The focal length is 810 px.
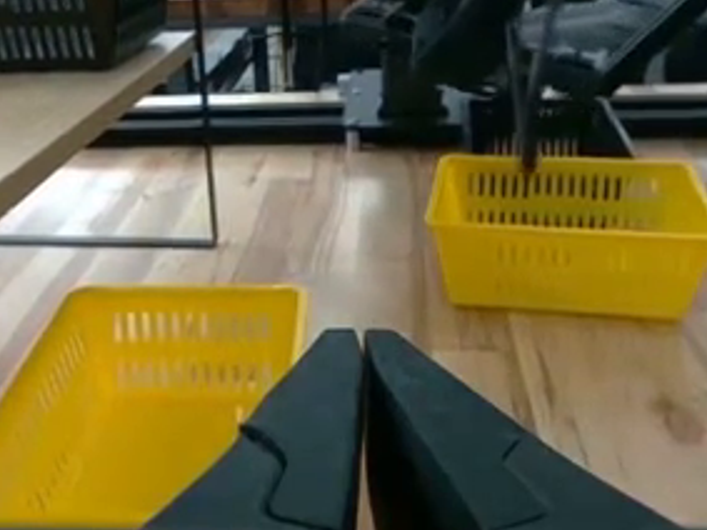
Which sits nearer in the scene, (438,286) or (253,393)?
(253,393)

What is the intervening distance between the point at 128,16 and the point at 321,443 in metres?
0.388

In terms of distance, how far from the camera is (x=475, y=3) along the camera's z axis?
1.716 ft

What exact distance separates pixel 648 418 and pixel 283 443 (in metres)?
0.358

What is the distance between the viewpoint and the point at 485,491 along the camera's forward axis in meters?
0.065

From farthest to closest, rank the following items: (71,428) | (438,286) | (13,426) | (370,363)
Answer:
(438,286), (71,428), (13,426), (370,363)

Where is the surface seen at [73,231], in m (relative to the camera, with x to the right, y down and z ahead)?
(-0.213, -0.026, 0.599)

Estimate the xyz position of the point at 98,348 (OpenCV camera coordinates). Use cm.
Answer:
(-12.6, 4.1, 39.3)

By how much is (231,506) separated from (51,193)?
0.661m

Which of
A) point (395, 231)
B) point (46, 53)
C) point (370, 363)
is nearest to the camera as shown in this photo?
point (370, 363)

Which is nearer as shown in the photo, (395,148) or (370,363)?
(370,363)

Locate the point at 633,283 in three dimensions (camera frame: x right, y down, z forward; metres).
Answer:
(0.151, 0.010, 0.452)

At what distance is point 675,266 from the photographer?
441 mm

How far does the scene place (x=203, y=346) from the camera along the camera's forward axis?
0.398 metres

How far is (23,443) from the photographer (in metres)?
0.327

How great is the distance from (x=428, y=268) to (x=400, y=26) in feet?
0.913

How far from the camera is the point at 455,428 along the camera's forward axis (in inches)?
2.98

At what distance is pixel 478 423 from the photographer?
0.252 ft

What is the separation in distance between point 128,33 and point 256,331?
172 mm

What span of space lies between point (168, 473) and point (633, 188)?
33.6cm

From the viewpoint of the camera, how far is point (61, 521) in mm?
332

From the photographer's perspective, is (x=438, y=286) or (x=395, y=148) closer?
(x=438, y=286)

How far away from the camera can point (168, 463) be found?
0.363 meters
